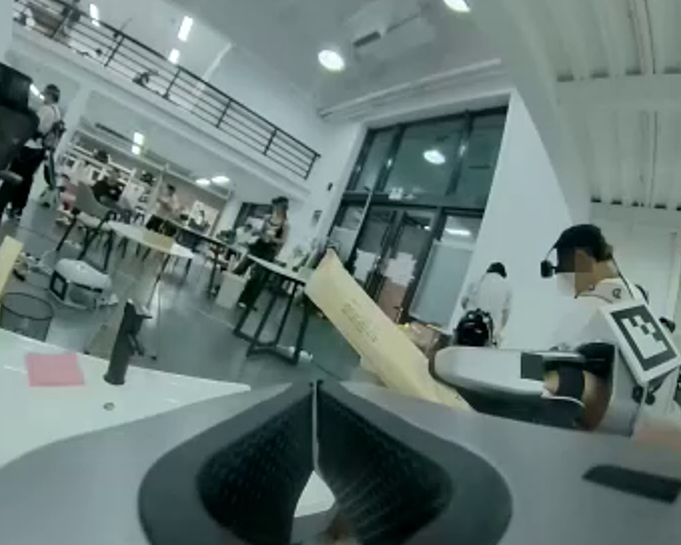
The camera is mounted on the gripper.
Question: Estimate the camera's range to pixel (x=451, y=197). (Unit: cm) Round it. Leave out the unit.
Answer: 488

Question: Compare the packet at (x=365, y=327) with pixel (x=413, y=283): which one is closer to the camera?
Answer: packet at (x=365, y=327)

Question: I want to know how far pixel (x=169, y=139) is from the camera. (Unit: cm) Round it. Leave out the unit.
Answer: 548

